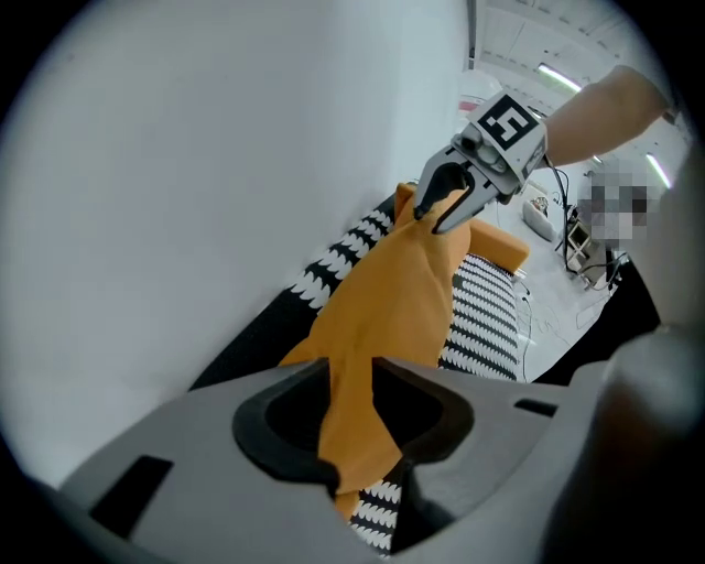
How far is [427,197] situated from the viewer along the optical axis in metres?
0.209

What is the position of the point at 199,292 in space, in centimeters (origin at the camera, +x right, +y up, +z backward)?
(-16.0, -1.3, -14.2)

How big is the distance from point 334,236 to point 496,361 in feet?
2.099

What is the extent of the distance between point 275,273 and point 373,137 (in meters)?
0.340

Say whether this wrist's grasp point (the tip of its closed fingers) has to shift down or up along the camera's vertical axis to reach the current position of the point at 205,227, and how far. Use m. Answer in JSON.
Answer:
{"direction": "up", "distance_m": 0.103}

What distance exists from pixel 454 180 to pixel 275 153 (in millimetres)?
247

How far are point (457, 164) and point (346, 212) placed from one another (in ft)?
0.724

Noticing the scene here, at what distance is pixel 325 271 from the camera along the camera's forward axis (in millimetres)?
277

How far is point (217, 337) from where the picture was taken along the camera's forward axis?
0.177 metres

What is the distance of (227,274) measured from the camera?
16.6 centimetres

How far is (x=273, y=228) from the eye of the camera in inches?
7.86

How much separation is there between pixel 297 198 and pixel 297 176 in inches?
1.18

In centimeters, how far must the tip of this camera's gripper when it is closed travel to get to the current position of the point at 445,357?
46.9

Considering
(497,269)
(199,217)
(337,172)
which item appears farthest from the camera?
(497,269)

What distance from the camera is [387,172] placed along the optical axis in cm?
42.5

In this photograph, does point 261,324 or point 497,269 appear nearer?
point 261,324

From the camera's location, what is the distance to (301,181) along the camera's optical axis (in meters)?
0.201

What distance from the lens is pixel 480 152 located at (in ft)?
0.457

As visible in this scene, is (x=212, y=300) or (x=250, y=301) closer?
(x=212, y=300)

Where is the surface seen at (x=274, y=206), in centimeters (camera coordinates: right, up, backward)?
(-9.3, 9.1, -18.6)

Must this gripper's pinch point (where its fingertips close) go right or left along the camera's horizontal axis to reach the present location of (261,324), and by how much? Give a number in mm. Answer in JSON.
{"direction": "left", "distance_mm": 133}

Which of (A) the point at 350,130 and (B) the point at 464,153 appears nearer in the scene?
(B) the point at 464,153

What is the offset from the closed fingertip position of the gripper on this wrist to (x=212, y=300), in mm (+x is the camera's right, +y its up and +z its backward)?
(-166, 30, -47)

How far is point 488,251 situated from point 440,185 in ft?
2.517

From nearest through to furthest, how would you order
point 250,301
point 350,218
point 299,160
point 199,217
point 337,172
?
point 199,217 → point 299,160 → point 250,301 → point 337,172 → point 350,218

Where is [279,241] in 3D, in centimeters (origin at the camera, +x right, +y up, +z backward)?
(-9.8, 5.3, -21.6)

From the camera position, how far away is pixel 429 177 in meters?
0.199
